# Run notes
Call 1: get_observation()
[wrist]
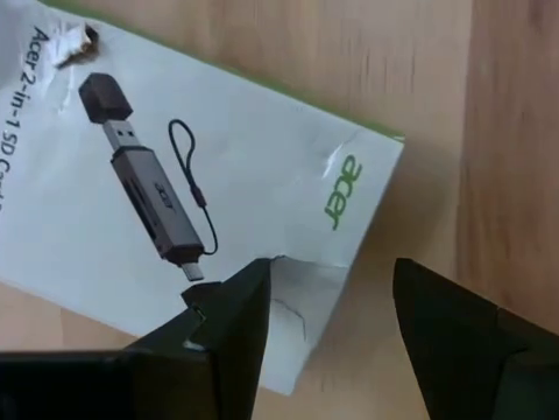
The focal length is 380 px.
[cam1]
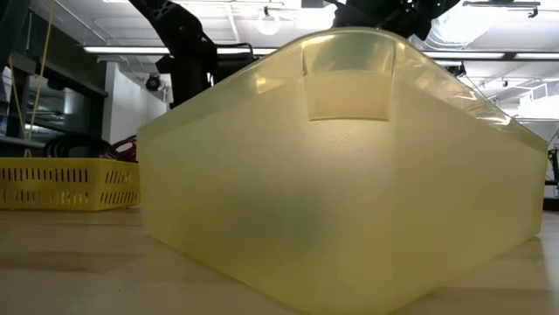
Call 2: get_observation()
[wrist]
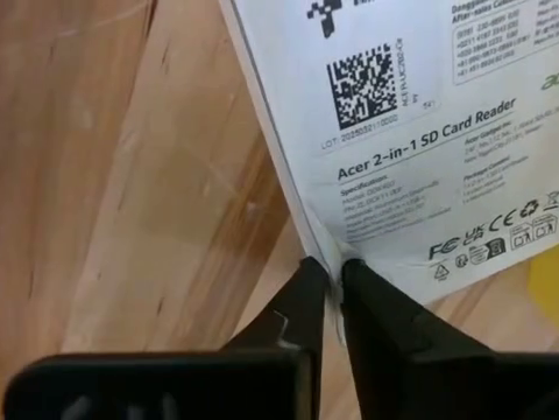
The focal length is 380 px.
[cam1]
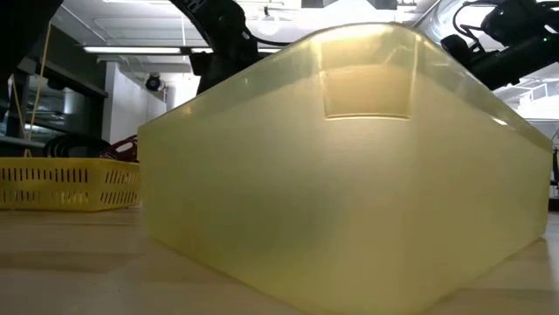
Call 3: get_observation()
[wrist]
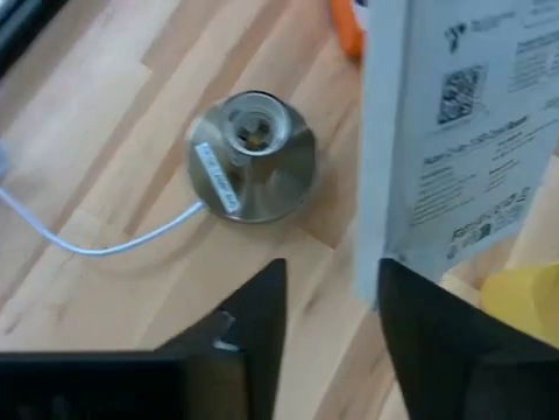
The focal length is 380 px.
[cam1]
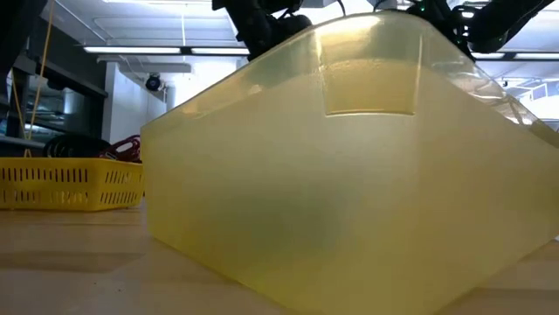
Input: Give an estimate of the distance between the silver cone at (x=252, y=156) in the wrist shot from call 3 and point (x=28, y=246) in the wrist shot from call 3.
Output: 17.7 cm or so.
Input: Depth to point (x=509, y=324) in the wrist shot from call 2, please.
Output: I'd estimate 16.4 cm.
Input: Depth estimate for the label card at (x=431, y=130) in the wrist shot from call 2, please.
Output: I'd say 9.4 cm.
